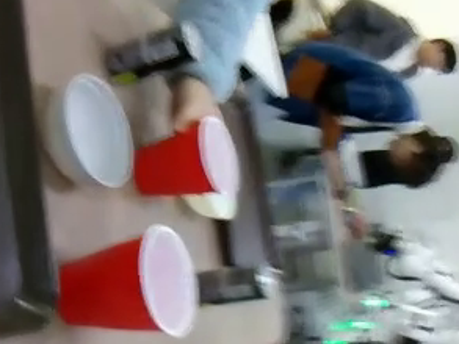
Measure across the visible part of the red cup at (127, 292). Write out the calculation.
Real size ~ 7.7 cm
Opposite edges: (126, 328), (130, 239)
Size in pixels = sqrt((130 - 126)**2 + (328 - 239)**2) = 89 px
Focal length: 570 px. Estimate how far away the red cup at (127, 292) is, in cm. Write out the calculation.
Depth = focal length * real size / size in pixels = 570 * 7.7 / 89 = 49.3 cm
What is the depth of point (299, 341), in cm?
240.1
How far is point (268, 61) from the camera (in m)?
1.67
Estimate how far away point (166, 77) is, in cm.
77.6
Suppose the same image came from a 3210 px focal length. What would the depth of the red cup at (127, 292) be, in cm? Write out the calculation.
Depth = focal length * real size / size in pixels = 3210 * 7.7 / 89 = 277.7 cm
